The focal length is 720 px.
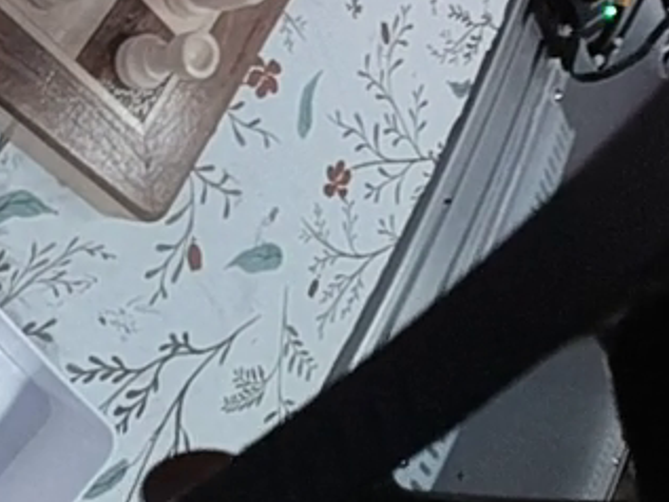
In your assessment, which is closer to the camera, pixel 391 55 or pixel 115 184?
pixel 115 184

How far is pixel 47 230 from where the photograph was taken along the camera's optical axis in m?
0.21

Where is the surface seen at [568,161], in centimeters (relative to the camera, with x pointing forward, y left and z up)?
(52.8, -17.9, 6.5)

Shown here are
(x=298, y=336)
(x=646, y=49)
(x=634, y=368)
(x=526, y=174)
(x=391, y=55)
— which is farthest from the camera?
(x=646, y=49)

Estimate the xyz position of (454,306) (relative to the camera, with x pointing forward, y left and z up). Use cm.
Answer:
(6.1, -1.0, -0.5)

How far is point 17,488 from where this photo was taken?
202 millimetres

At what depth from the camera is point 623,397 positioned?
119 mm

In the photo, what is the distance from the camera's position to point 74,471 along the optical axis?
0.657 ft

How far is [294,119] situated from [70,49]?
124 mm

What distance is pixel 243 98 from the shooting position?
0.897ft

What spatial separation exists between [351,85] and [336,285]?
9.2cm

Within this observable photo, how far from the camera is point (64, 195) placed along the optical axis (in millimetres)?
219

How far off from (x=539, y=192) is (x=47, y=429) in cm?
37.4

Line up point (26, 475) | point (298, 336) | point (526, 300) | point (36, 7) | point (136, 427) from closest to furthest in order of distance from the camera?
1. point (526, 300)
2. point (36, 7)
3. point (26, 475)
4. point (136, 427)
5. point (298, 336)

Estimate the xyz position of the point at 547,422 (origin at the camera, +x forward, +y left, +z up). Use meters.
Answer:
(0.557, -0.174, -0.138)

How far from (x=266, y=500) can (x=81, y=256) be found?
0.18 metres

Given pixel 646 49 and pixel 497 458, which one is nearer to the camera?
pixel 497 458

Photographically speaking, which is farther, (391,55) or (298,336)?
(391,55)

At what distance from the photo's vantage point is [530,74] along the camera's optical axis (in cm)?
47.0

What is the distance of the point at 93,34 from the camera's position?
193mm

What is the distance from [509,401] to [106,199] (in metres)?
0.36

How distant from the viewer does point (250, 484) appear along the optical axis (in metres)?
0.07
